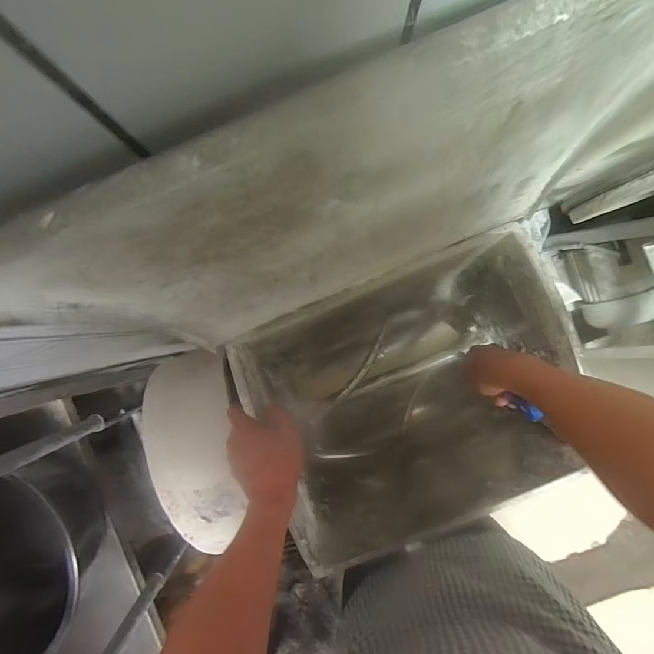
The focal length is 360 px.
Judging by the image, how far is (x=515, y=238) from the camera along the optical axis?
445 millimetres

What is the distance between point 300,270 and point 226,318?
100 mm

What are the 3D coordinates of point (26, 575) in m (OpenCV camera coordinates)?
(-0.529, 0.437, 0.629)

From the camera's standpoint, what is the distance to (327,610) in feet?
2.58

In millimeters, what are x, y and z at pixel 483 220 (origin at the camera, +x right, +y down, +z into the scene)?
(180, -123, 413)

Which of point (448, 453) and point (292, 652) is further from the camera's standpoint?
point (292, 652)

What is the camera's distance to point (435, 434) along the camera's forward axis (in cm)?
62.4

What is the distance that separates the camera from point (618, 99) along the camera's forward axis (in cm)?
25.5

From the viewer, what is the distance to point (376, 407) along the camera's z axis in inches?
29.79

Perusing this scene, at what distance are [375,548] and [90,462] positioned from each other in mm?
494

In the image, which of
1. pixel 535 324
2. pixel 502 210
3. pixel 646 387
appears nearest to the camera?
pixel 502 210

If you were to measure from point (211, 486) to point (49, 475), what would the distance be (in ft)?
0.84

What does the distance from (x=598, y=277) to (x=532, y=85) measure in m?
0.88

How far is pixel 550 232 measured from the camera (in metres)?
0.95

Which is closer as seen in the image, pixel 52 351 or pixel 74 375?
pixel 52 351

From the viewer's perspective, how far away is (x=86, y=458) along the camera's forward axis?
23.83 inches

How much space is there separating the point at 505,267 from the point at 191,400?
506 millimetres

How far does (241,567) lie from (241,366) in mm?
214

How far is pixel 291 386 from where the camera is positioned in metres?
0.71

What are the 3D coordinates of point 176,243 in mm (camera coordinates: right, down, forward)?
(-80, -44, 191)

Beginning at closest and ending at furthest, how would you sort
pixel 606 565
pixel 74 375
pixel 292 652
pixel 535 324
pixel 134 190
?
1. pixel 134 190
2. pixel 535 324
3. pixel 74 375
4. pixel 292 652
5. pixel 606 565

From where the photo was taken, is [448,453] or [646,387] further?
[646,387]

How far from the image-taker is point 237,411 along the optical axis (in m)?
0.43
